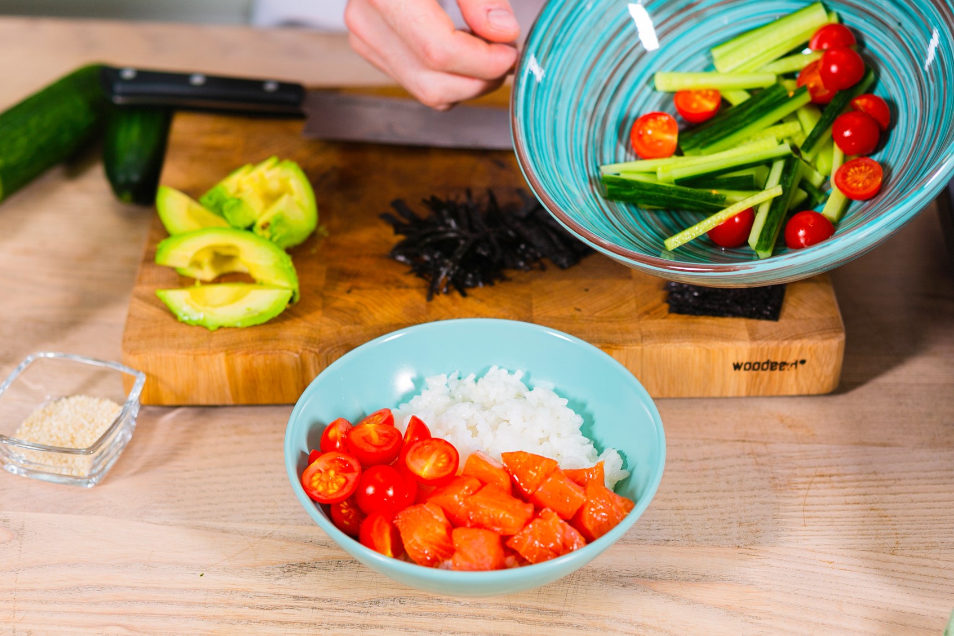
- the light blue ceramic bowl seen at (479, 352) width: 16.8 cm
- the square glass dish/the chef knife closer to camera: the square glass dish
